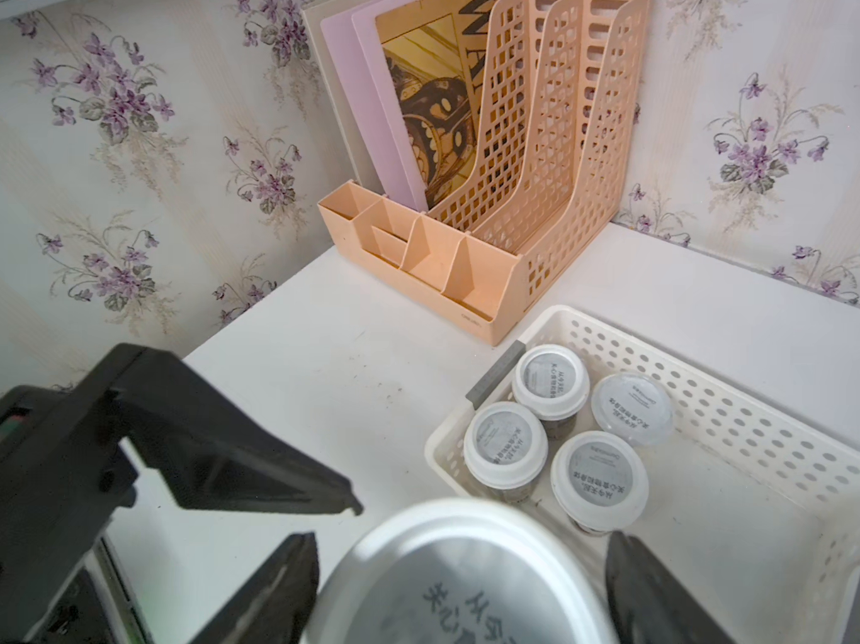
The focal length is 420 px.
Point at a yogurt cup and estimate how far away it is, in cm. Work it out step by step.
Location: (503, 438)
Edges: (473, 420), (539, 474)
Size in pixels = sqrt((539 - 473)^2 + (474 - 420)^2) = 85 px
True size ≈ 6.9 cm
Distance = focal length * true size / size in pixels = 420 * 6.9 / 85 = 34.1 cm
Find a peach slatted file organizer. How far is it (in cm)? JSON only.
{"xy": [473, 258], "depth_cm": 54.1}
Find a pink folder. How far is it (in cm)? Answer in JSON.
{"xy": [352, 38], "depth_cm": 48.4}
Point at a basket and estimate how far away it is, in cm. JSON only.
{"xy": [772, 522], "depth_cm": 36.1}
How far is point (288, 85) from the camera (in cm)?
61.1
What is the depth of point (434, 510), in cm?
9.9
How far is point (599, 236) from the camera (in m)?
0.637
